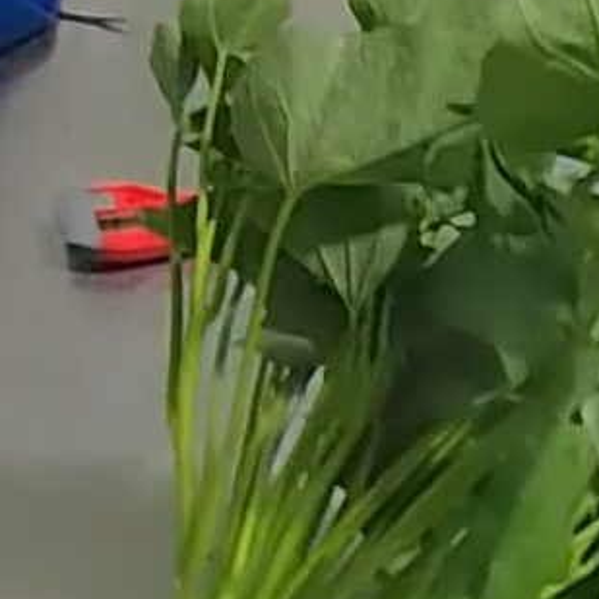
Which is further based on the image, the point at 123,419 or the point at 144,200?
the point at 144,200

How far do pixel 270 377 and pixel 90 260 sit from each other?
11.89 inches

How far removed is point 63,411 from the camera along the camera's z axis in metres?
0.609

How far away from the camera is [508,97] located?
289mm

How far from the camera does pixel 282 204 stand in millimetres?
344

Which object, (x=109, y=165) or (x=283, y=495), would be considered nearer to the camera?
(x=283, y=495)

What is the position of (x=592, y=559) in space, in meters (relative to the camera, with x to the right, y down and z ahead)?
(0.080, 0.071, 0.368)

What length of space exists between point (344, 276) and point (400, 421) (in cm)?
5.1

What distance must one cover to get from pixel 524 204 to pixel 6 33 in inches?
18.28

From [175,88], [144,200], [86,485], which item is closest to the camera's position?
[175,88]

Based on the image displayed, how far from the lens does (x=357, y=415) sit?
0.353m

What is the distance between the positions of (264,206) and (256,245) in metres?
0.015

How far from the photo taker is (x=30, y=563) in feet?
1.892

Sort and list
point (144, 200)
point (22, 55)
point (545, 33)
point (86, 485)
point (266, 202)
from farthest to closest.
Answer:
point (22, 55) > point (144, 200) > point (86, 485) > point (266, 202) > point (545, 33)

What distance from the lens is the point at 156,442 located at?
1.926ft

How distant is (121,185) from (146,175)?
0.73 inches

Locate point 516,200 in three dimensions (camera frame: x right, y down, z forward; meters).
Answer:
(0.053, -0.024, 0.335)

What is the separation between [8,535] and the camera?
0.575 metres

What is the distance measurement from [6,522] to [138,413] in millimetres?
77

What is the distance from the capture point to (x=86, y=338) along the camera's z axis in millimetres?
643

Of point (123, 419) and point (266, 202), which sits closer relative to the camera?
point (266, 202)

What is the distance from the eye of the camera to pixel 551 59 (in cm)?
27.7

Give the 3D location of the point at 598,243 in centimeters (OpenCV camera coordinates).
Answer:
(6.8, -1.3, 31.3)
